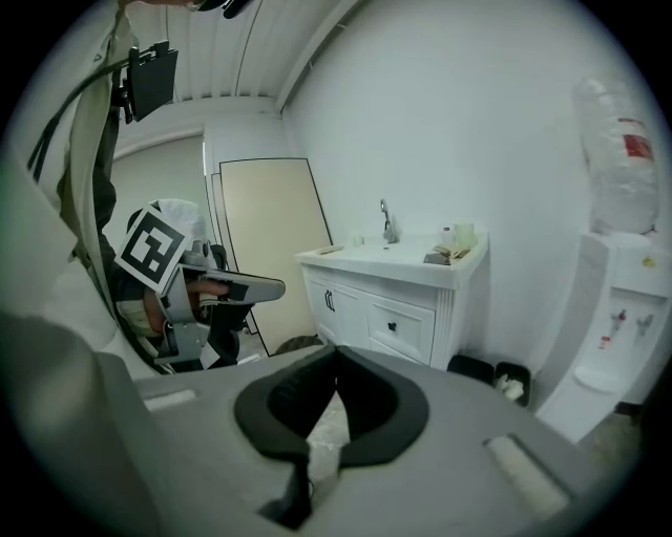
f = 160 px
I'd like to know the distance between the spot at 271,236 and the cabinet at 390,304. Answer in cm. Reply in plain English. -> Measured point to point, the spot at 271,236 and the cabinet at 390,304 are 113 cm apart.
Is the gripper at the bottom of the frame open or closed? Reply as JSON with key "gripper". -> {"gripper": "open"}
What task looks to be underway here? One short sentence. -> It's not clear, but someone seems to be using a hand-held gripper in a room with a washbasin.
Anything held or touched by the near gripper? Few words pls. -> Nothing that I can see
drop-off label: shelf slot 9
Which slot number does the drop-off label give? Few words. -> Slot 9
